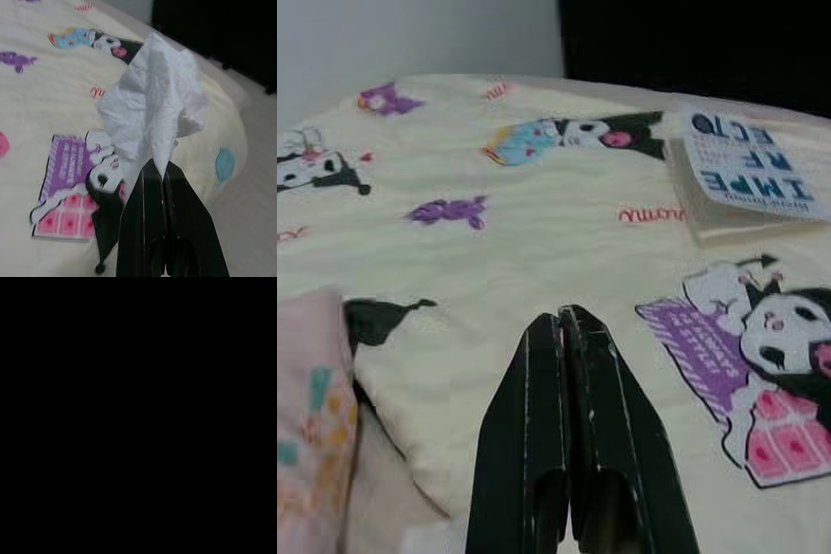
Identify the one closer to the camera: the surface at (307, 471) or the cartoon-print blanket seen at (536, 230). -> The surface at (307, 471).
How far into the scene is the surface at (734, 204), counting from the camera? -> Approx. 55.6 cm.
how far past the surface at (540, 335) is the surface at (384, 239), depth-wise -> Approx. 50.7 cm.
